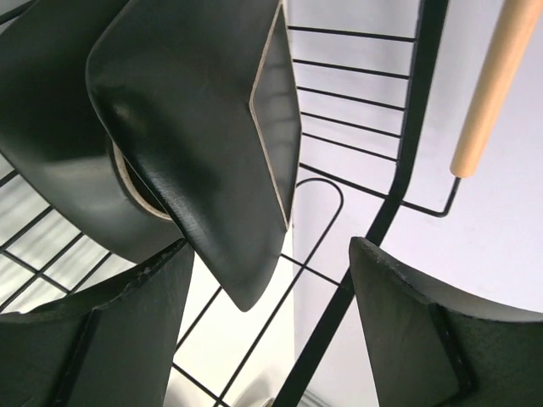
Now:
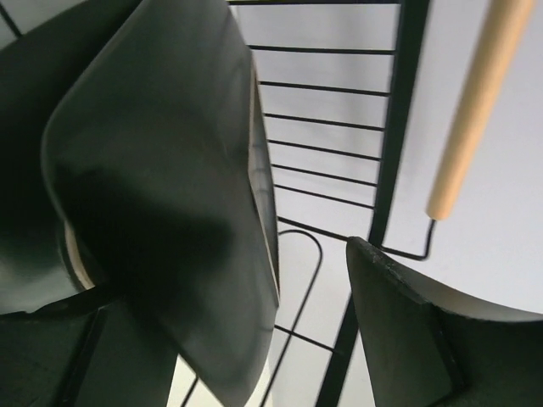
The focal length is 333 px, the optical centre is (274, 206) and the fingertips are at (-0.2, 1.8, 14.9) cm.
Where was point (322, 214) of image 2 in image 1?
[347, 165]
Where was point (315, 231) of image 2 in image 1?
[339, 181]
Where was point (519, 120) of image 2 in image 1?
out of view
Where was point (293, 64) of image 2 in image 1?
[332, 10]
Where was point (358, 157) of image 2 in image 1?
[384, 107]
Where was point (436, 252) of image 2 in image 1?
[457, 210]
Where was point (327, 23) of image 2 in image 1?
out of view
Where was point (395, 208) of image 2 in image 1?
[418, 162]
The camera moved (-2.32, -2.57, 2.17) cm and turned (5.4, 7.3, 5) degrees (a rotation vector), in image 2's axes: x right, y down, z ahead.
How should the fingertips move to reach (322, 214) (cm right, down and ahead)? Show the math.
Same point in image 1: (347, 165)
Lens distortion: small
Without the rotation = (347, 165) rotated by (-5.4, -7.3, -5) degrees = (301, 193)
Parallax in x = 301 − 322 = -21 px
Pixels from centre = 301 − 274 = 27 px
Depth = (focal length × move right − pixels from centre × move ahead) ÷ parallax = (333 × (-2.32) − 27 × 2.17) ÷ (-21) = (-772.56 − 58.59) ÷ (-21) = -831.15 ÷ (-21) = 39.6 cm
Right of the camera = (x − centre x) × depth ÷ focal length = (322 − 274) × 39.6 ÷ 333 = 5.7 cm
Down from the camera = (y − centre y) × depth ÷ focal length = (214 − 206) × 39.6 ÷ 333 = 1.0 cm
Offset = (right, down, depth) − fingertips = (5.7, 1.0, 39.6) − (-0.2, 1.8, 14.9) = (5.9, -0.8, 24.7) cm
Between the fingers? no
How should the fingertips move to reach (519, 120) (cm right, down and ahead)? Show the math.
Same point in image 1: out of view, so can't triangulate
Depth ≈ 25.2 cm
Right of the camera ≈ 18.8 cm
Down from the camera ≈ -6.6 cm
Offset = (right, down, depth) − fingertips = (18.8, -6.6, 25.2) − (-0.2, 1.8, 14.9) = (19.0, -8.4, 10.3) cm
Between the fingers? no
